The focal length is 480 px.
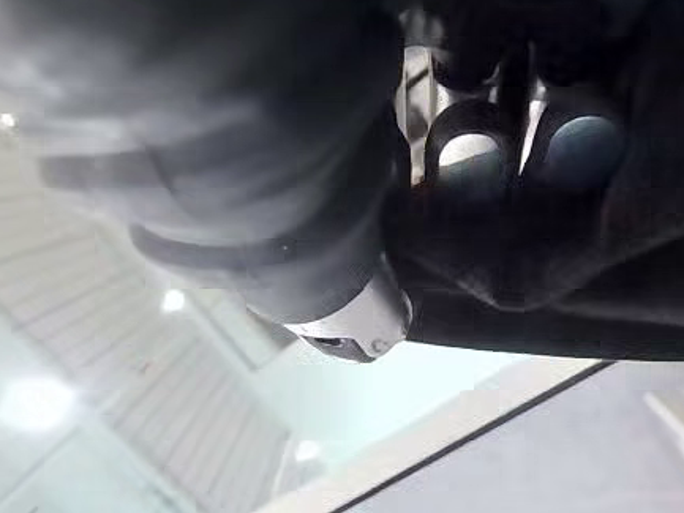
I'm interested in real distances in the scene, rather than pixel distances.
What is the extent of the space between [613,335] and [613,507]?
1.828 ft

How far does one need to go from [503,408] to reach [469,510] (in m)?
0.134

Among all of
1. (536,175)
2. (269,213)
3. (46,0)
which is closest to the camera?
(46,0)

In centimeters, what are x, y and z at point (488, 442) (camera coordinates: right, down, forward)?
(16.5, 21.0, 51.4)

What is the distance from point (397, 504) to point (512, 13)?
0.580 metres

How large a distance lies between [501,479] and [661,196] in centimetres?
52.6

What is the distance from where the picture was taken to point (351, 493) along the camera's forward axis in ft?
1.886

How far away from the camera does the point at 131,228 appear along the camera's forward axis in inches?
2.55

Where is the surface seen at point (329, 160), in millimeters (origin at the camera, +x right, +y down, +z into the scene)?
(-1, -12, 62)

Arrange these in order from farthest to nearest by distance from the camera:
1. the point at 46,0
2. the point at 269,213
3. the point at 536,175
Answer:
the point at 536,175 → the point at 269,213 → the point at 46,0

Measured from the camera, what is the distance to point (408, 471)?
54.2 cm

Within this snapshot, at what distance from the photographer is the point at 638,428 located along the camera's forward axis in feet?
1.603

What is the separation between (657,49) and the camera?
9.8cm

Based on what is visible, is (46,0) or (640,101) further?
(640,101)

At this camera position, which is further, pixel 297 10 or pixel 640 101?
pixel 640 101

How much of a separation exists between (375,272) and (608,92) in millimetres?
57

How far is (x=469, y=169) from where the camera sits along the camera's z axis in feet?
0.304

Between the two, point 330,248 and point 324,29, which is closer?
point 324,29

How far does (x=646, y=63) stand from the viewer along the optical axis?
10.1 cm

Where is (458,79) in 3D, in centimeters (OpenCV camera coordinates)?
(2.4, -3.5, 9.6)

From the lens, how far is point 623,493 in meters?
0.510

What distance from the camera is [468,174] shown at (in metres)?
0.093

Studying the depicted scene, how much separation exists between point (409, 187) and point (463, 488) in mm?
533
